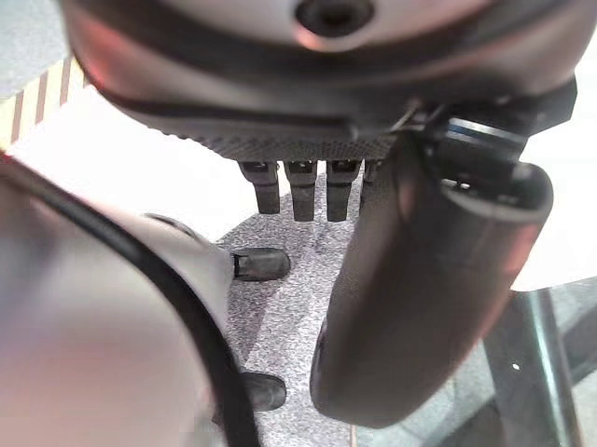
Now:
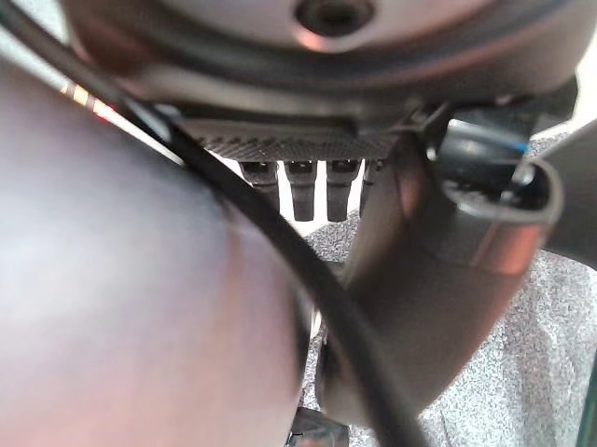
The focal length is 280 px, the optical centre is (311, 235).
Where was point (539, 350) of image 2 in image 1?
hidden
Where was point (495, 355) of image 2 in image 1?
hidden
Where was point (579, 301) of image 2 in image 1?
hidden
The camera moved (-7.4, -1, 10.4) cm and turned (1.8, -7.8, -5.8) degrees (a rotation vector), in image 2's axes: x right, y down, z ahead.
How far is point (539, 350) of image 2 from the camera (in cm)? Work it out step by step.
Match in image 1: hidden, so can't triangulate
Depth ~ 50.2 cm
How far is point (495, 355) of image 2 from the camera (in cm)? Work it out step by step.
Match in image 1: hidden, so can't triangulate
Depth ~ 50.1 cm
